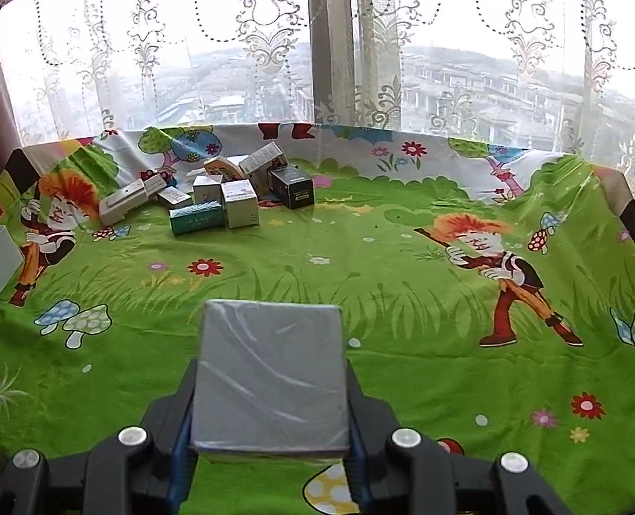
How far does the spot at <272, 378> lie from the point of view of this shot? Give it in centimeters.
About 9.2 centimetres.
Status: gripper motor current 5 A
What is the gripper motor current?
The gripper motor current is 5 A.
How far does the camera sit from the point at <95, 468>? Give it in centimeters.
Approximately 5.7 centimetres.
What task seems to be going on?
Picking up and moving small boxes
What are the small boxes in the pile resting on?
A green cartoon-print cloth
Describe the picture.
A black gripper holds a pale grey box over a green cloth printed with cartoon figures, flowers and mushrooms, with a pile of small boxes near a curtained window.
Camera-to-point at <390, 91> range? Give it in centimeters.
It's roughly 61.9 centimetres from the lens.
